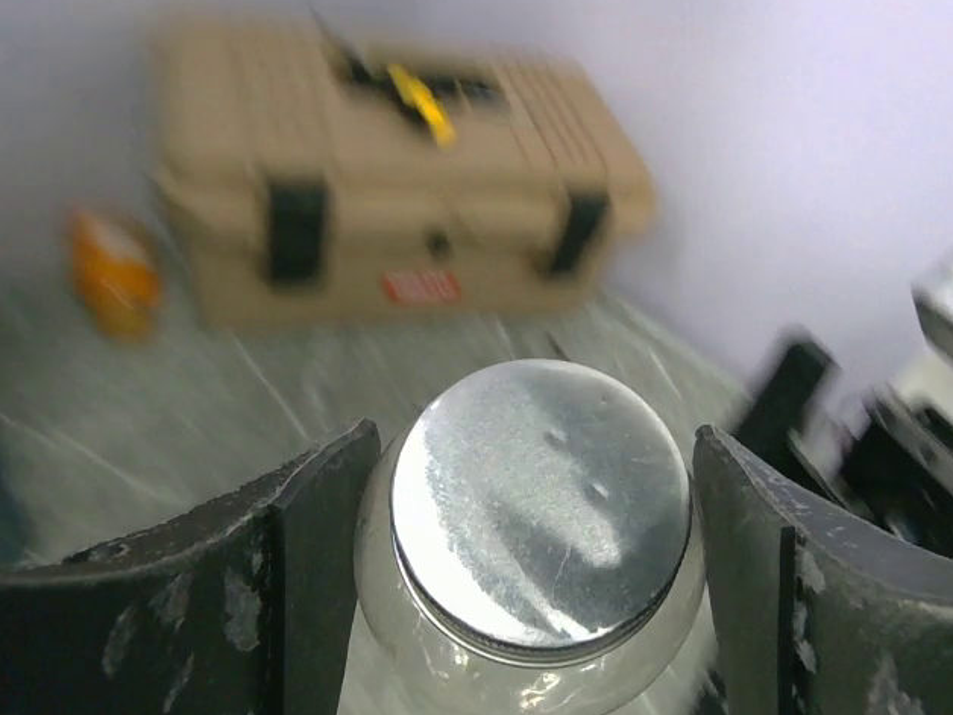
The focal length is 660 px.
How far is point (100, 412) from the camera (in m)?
0.539
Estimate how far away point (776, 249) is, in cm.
76.1
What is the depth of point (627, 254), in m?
0.869
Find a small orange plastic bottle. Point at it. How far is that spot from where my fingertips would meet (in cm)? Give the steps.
Where the fingertips would meet: pixel (542, 436), depth ≈ 14.9 cm
Small orange plastic bottle: pixel (113, 249), depth ≈ 57.3 cm
Ahead = object depth − fingertip depth = 57.3 − 14.9 = 42.4 cm
Right of the fingertips ≈ -39.7 cm
Down from the fingertips ≈ -11.4 cm
Distance = √(ahead² + right² + down²) = √(42.4² + (-39.7)² + (-11.4)²) = 59.2 cm
